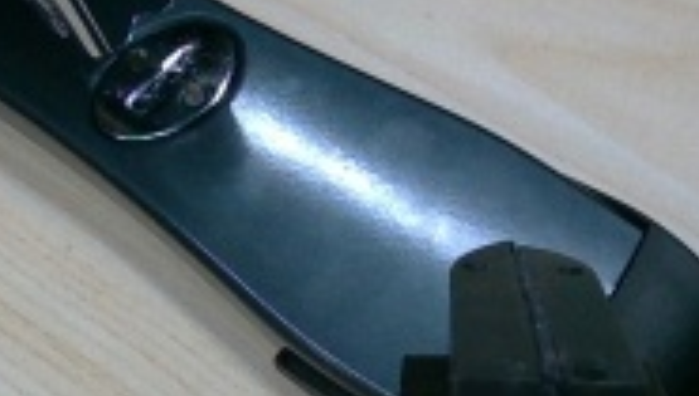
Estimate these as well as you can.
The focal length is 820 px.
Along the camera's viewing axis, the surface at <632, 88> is 151 mm out.
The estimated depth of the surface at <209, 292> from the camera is 142 mm.
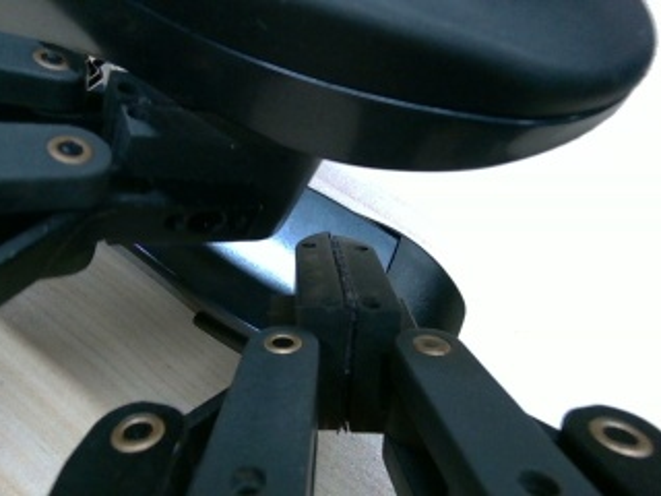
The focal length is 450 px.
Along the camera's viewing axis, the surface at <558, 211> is 157 mm out.
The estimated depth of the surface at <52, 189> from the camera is 66 mm.
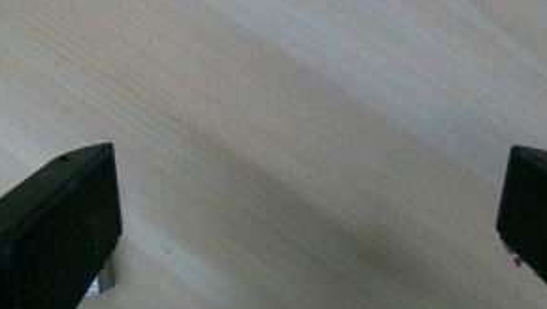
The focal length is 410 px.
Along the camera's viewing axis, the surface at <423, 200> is 133 mm out.
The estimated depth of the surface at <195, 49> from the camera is 141 mm.
